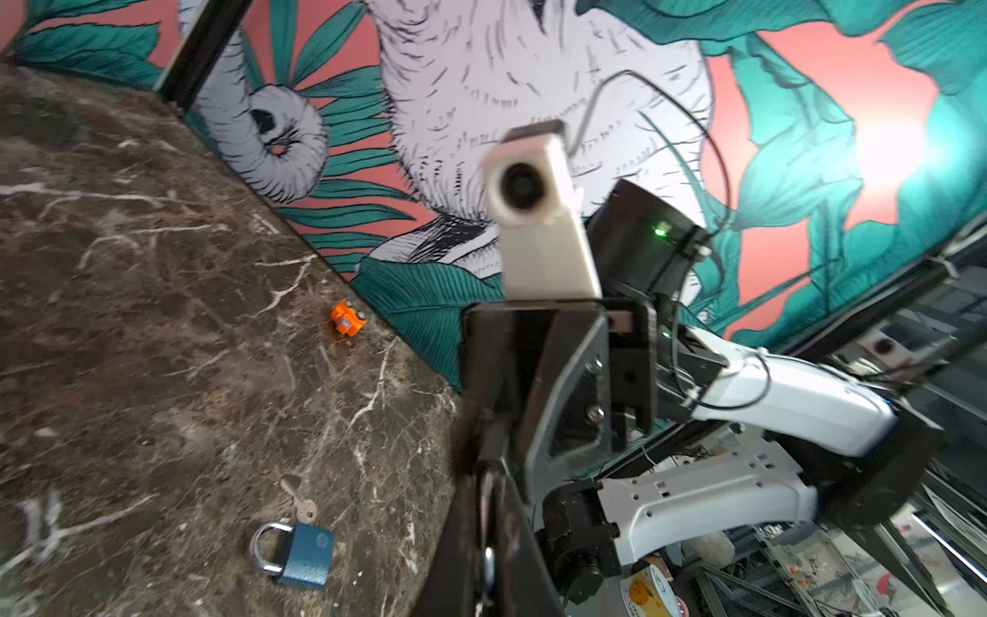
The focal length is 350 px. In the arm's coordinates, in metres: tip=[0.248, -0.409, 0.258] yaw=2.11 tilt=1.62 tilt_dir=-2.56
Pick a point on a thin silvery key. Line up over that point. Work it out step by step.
Thin silvery key: pixel (487, 561)
Where the gripper would land: below the picture
Gap right in the picture ≈ -0.009 m
Gap up in the picture ≈ -0.024 m (measured parallel to the ground, though from here the point appears above the landing spot)
Picture right, in the arm's axes = (cos(yaw), sin(yaw)) = (cos(2.11), sin(2.11)) = (-0.513, 0.858)
Picture up, in the arm's axes = (-sin(yaw), cos(yaw)) = (-0.858, -0.513)
Move = gap right · picture right + gap up · picture up = -0.009 · (-0.513, 0.858) + (-0.024) · (-0.858, -0.513) = (0.025, 0.005) m
Goal = tip + move = (0.248, -0.409) + (0.025, 0.005) = (0.273, -0.404) m
Distance to move = √(0.025² + 0.005²) = 0.025 m
Lined up before the move (within 0.02 m)? 0.025 ≥ 0.02, so no
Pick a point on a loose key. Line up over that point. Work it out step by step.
Loose key: pixel (298, 502)
Where the gripper would land: below the picture
Gap right in the picture ≈ 0.013 m
Gap up in the picture ≈ 0.147 m
Picture right, in the arm's axes = (cos(yaw), sin(yaw)) = (cos(2.11), sin(2.11)) = (-0.513, 0.858)
Picture up, in the arm's axes = (-sin(yaw), cos(yaw)) = (-0.858, -0.513)
Move = gap right · picture right + gap up · picture up = 0.013 · (-0.513, 0.858) + 0.147 · (-0.858, -0.513) = (-0.133, -0.064) m
Goal = tip + move = (0.248, -0.409) + (-0.133, -0.064) = (0.115, -0.473) m
Distance to move = √((-0.133)² + (-0.064)²) = 0.148 m
Lined up before the move (within 0.02 m)? 0.148 ≥ 0.02, so no
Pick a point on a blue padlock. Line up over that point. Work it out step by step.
Blue padlock: pixel (298, 553)
Where the gripper would land: below the picture
Gap right in the picture ≈ 0.028 m
Gap up in the picture ≈ 0.107 m
Picture right, in the arm's axes = (cos(yaw), sin(yaw)) = (cos(2.11), sin(2.11)) = (-0.513, 0.858)
Picture up, in the arm's axes = (-sin(yaw), cos(yaw)) = (-0.858, -0.513)
Move = gap right · picture right + gap up · picture up = 0.028 · (-0.513, 0.858) + 0.107 · (-0.858, -0.513) = (-0.106, -0.031) m
Goal = tip + move = (0.248, -0.409) + (-0.106, -0.031) = (0.142, -0.440) m
Distance to move = √((-0.106)² + (-0.031)²) = 0.110 m
Lined up before the move (within 0.02 m)? 0.110 ≥ 0.02, so no
